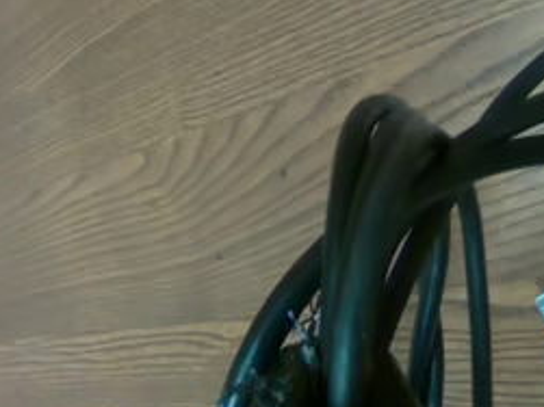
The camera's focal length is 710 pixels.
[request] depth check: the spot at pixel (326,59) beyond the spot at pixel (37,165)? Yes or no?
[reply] no
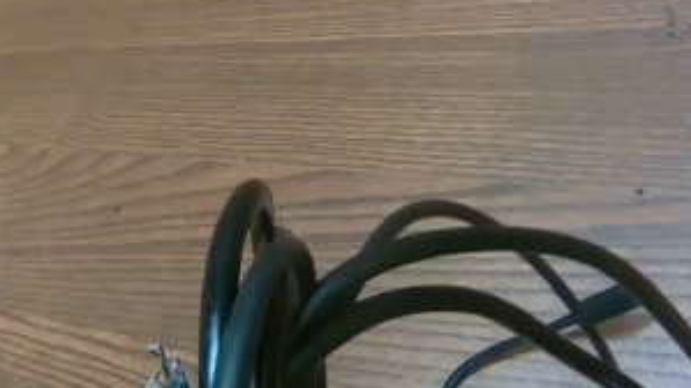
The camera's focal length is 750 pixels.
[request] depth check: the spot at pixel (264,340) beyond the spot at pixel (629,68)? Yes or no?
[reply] no
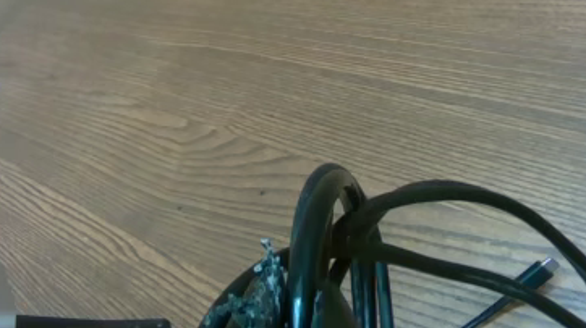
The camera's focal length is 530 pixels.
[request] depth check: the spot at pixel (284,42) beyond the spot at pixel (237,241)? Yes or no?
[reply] yes
